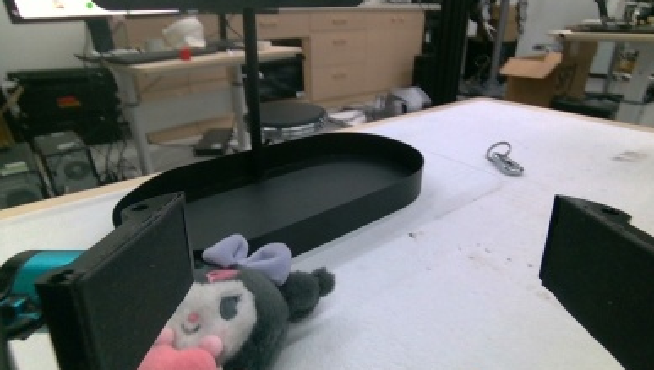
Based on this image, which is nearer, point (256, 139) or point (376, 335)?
point (376, 335)

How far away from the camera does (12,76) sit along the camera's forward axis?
2145 millimetres

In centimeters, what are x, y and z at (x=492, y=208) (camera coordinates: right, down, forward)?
(15.4, 2.2, 33.9)

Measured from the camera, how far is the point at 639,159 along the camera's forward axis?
44.7 centimetres

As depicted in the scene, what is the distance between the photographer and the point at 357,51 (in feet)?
10.65

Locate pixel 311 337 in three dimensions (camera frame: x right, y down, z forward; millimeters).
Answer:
(-9, 86, 206)

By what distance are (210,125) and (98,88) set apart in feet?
2.38

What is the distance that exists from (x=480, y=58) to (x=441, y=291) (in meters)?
3.76

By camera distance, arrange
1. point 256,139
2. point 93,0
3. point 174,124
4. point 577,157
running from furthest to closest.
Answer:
point 174,124 > point 577,157 > point 256,139 > point 93,0

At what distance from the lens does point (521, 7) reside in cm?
333.7

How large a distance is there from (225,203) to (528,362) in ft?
0.88

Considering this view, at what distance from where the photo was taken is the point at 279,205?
0.35 metres

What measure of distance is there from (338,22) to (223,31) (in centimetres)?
140.2

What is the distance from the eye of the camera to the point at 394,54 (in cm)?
347.9

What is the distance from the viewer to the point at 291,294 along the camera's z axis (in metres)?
0.19

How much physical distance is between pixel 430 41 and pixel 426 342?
3794 millimetres

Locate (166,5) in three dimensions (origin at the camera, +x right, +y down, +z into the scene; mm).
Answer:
(-122, -136, 277)

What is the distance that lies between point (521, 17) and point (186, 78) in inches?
118.78

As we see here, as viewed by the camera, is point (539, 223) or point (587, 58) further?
point (587, 58)

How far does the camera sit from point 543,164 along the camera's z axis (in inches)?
17.08

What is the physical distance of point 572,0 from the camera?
3510 millimetres

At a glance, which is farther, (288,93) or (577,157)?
(288,93)

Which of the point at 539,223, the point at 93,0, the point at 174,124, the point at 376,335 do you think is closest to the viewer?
the point at 376,335
